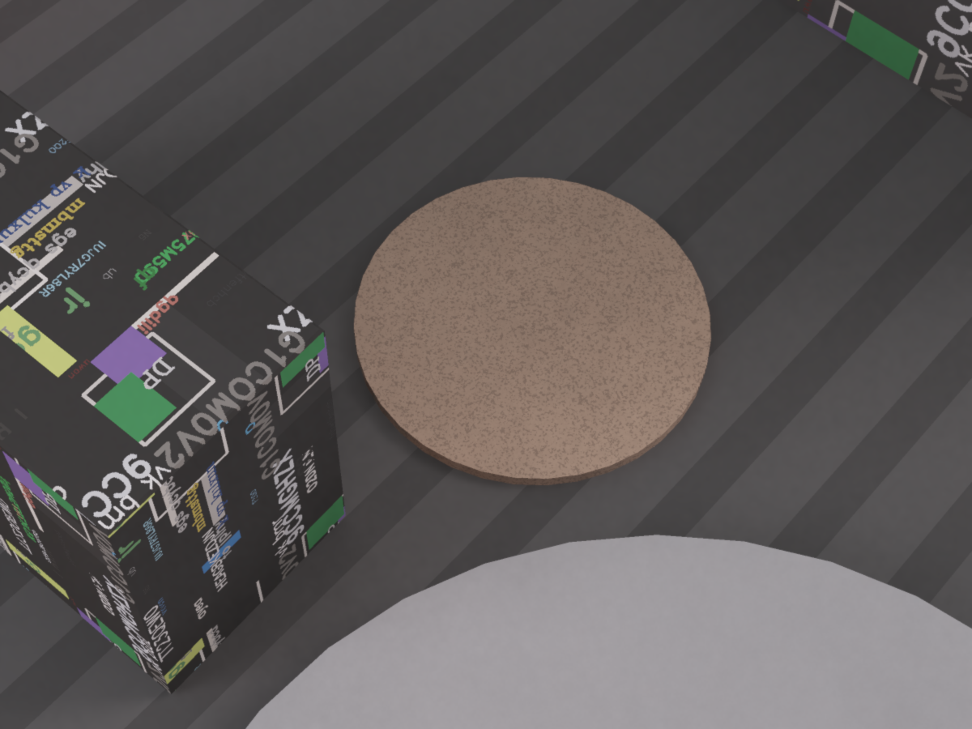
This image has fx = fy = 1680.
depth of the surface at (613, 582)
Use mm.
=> 431 mm.
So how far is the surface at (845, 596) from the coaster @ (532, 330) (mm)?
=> 119 mm.
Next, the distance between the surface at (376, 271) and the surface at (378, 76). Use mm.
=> 78 mm.
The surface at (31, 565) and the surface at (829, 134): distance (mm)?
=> 275 mm.
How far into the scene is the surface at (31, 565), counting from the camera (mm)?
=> 438 mm.
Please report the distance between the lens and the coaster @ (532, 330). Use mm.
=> 485 mm.
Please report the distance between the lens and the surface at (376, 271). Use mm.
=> 495 mm.
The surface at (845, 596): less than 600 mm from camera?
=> Yes.
